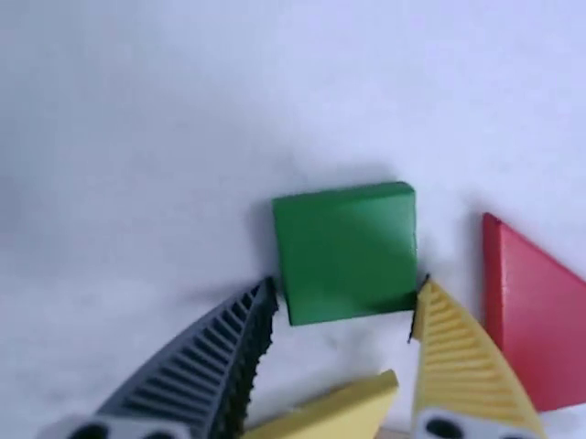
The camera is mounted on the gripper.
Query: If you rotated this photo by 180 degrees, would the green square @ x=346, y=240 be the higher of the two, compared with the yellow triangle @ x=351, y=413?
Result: no
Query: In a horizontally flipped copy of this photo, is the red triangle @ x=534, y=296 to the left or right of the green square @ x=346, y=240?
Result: left
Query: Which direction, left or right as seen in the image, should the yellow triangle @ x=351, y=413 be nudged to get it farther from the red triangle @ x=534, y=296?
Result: left
